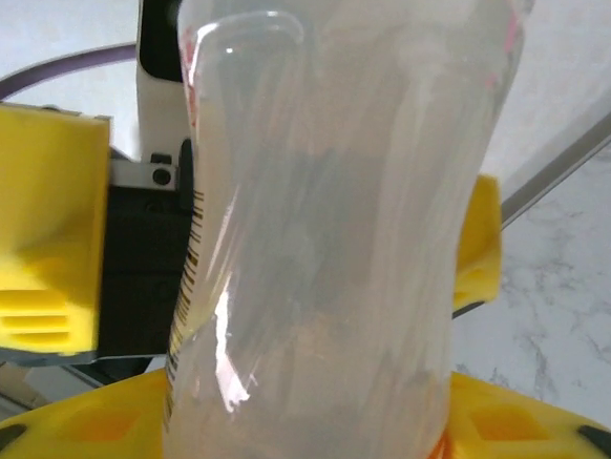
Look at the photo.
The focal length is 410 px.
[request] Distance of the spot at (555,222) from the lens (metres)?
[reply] Looks like 0.594 metres.
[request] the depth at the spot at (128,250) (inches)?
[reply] I'd say 4.8 inches.
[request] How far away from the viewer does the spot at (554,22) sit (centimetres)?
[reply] 60.5 centimetres or so.
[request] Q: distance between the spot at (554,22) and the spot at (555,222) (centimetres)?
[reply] Estimated: 29.5 centimetres.
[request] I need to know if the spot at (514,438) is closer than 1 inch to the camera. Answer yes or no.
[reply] No
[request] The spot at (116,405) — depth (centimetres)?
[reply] It's 7.1 centimetres away.
